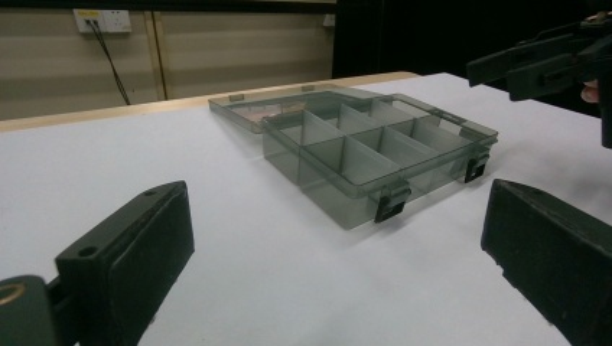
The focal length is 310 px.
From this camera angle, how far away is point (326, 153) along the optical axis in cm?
26.6

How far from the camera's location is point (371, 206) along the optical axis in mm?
227

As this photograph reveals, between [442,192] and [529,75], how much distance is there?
4.49 inches

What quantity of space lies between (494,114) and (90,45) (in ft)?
4.467

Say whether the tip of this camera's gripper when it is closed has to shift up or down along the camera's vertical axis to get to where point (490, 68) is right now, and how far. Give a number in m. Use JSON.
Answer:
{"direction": "up", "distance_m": 0.101}

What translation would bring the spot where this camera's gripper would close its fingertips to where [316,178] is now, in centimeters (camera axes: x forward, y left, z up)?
(12.9, 0.1, 0.4)

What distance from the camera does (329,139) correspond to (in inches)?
11.37

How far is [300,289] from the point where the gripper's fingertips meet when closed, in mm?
93

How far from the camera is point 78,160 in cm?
27.8

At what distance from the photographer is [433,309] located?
17.8cm

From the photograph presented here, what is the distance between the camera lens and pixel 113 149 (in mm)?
300

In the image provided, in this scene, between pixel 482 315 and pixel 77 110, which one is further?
pixel 77 110

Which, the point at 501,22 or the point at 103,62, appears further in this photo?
the point at 103,62

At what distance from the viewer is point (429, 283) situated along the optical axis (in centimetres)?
19.4

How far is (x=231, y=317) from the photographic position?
0.539 ft

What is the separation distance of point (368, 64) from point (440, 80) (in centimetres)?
94.8

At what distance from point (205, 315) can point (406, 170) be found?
0.161m

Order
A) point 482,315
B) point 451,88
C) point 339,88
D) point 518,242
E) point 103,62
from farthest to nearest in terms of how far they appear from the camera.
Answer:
point 103,62, point 451,88, point 339,88, point 482,315, point 518,242

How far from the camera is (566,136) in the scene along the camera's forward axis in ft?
1.373

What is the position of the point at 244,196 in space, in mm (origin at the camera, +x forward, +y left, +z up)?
(254, 50, -19)

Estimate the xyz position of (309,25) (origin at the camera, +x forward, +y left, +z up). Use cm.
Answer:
(173.6, -1.9, 82.4)

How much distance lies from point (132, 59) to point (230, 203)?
133.1 cm

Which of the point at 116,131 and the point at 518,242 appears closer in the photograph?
the point at 518,242

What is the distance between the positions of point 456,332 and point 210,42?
1.560 m

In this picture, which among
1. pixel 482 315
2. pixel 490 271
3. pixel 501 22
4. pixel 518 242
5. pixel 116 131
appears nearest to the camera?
pixel 518 242

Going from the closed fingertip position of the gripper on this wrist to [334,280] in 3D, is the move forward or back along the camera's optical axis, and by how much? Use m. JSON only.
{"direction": "forward", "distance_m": 0.077}

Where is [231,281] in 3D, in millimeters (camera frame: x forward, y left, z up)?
(183, 44, -64)
